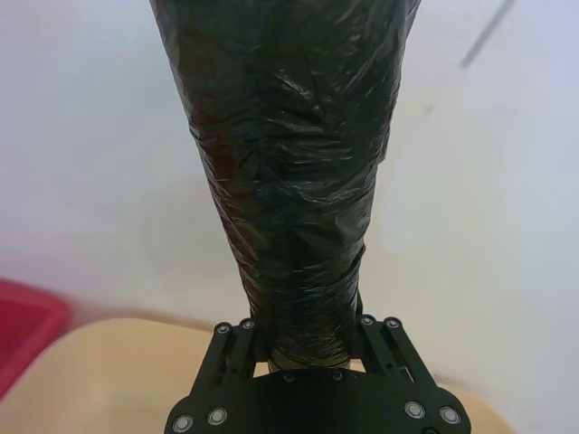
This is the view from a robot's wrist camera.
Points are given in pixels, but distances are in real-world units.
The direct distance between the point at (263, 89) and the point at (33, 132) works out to 21.0 centimetres.
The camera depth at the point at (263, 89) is 7.2 centimetres.
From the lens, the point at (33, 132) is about 21.5 centimetres away.
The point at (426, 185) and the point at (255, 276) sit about 13.7 centimetres from each other.
